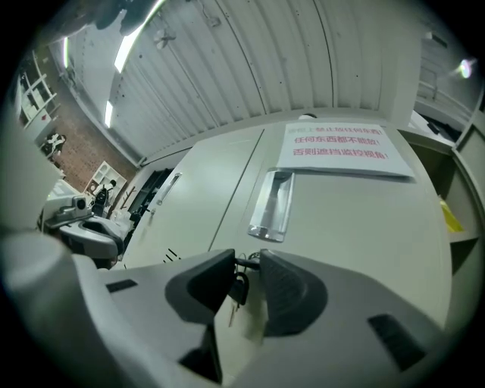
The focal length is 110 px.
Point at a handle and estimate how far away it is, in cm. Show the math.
Pixel: (273, 204)
Endpoints: (257, 202), (290, 208)
Span in pixels = sqrt((290 - 257)^2 + (208 - 202)^2) = 34 px
Actual span: about 4.2 cm
Depth = focal length * actual span / span in pixels = 110 * 4.2 / 34 = 13.6 cm
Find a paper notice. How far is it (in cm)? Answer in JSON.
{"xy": [342, 148], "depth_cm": 14.3}
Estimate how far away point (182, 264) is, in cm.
6.3
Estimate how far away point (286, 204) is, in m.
0.133
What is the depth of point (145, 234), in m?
0.210
